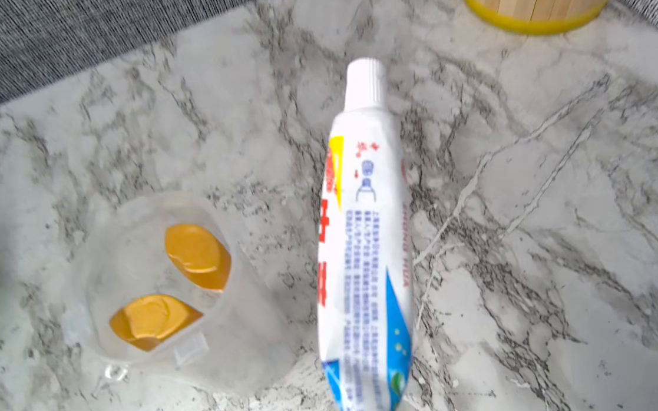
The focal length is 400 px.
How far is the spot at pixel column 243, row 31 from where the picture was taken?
513 millimetres
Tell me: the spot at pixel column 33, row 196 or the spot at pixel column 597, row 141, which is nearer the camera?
the spot at pixel column 597, row 141
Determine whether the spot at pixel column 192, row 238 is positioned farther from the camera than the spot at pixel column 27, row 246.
no
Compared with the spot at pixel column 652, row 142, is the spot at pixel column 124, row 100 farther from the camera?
yes
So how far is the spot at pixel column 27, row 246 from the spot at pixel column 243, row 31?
315 millimetres
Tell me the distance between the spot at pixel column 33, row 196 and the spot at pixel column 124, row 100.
133 millimetres
